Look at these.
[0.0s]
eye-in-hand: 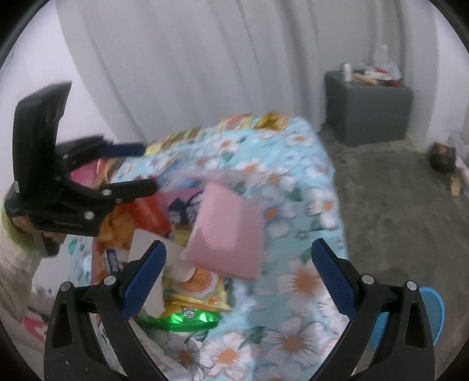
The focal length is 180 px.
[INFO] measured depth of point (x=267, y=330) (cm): 14
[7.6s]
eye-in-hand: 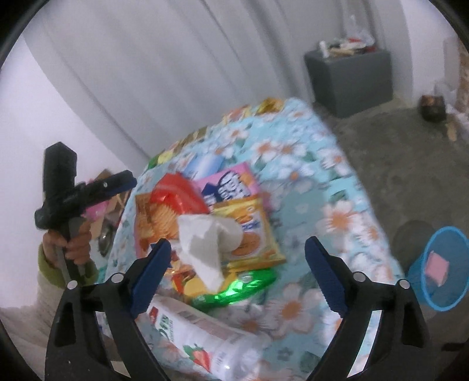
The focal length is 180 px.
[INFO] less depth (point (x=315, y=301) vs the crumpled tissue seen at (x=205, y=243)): point (x=315, y=301)
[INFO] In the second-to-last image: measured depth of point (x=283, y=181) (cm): 26
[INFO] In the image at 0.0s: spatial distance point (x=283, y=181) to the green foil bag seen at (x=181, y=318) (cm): 22
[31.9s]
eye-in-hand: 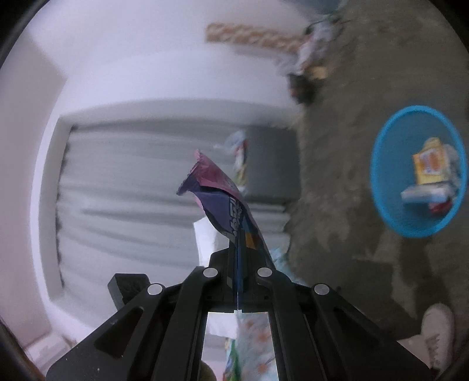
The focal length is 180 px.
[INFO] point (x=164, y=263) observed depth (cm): 125
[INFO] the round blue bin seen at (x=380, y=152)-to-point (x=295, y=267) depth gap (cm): 83
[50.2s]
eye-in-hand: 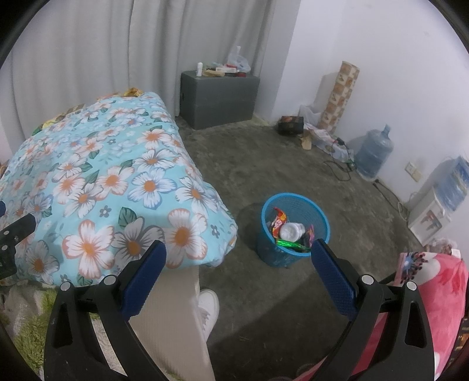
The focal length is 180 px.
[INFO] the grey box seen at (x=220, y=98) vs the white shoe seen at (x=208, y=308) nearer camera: white shoe
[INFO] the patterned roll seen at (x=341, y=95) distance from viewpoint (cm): 116
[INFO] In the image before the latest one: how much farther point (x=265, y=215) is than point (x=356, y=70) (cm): 80
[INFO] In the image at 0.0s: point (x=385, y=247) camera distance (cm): 52
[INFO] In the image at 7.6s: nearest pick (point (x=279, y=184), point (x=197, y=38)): point (x=279, y=184)
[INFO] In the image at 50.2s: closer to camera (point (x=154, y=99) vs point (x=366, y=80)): point (x=154, y=99)
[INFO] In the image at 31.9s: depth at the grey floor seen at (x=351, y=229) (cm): 64
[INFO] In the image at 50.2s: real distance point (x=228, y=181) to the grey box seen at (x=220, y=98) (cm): 66
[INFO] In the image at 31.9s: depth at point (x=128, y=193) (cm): 129
